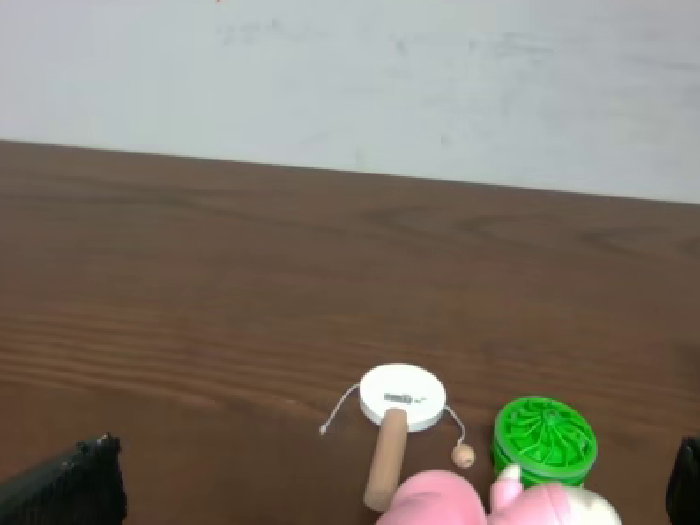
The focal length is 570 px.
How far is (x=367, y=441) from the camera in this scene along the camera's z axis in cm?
31.0

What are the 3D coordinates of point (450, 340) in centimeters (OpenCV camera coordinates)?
(6.9, 5.3, 38.5)

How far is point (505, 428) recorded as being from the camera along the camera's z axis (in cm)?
28.7

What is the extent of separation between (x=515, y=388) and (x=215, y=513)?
0.610 feet

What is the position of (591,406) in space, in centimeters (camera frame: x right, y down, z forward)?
(14.6, 8.7, 33.5)

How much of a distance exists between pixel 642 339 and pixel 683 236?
0.189 meters

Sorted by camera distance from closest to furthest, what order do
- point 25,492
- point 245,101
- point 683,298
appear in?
point 25,492 < point 683,298 < point 245,101

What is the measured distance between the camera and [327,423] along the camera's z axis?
0.320 m

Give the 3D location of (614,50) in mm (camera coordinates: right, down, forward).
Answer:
(245, -197, 512)

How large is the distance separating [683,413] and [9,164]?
64.7 centimetres

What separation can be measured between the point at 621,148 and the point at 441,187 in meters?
0.185

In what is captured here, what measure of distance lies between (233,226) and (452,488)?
347 mm

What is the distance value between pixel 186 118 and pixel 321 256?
0.829 feet

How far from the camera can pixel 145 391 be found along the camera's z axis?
1.112ft

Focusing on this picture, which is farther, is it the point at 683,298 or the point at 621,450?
the point at 683,298

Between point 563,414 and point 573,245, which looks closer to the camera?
point 563,414

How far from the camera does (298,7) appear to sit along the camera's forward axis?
21.22 inches

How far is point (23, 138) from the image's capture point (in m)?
0.656

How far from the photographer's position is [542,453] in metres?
0.275

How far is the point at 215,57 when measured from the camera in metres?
0.576

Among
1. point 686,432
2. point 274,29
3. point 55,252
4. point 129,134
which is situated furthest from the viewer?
point 129,134

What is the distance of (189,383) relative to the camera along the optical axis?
13.59 inches
